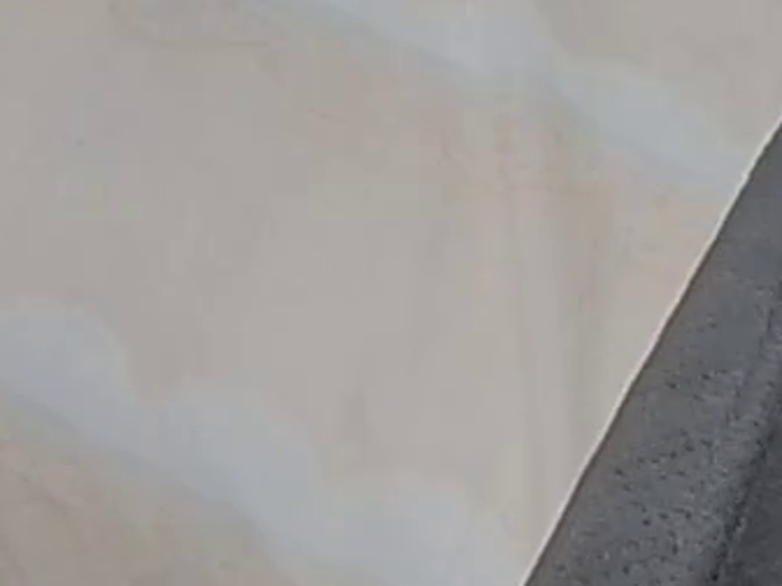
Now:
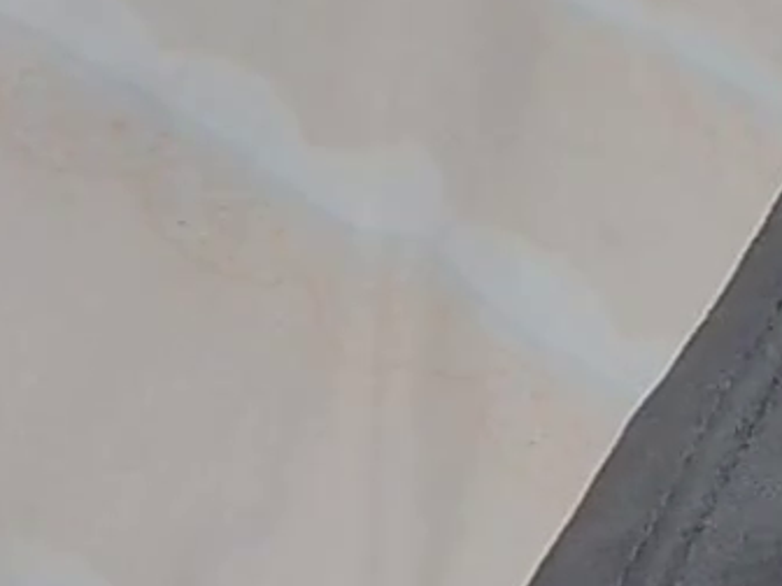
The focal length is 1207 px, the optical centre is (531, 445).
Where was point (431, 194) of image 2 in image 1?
[531, 31]
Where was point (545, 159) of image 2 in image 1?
out of view
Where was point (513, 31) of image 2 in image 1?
out of view
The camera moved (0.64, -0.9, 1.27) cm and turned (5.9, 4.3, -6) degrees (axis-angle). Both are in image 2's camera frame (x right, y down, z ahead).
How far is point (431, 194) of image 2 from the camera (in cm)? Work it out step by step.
Match in image 1: (531, 31)
Lens distortion: too large to triangulate
Depth by eye ≈ 17.5 cm
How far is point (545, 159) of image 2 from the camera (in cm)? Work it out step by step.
Match in image 1: out of view, so can't triangulate
Depth by eye ≈ 18.5 cm
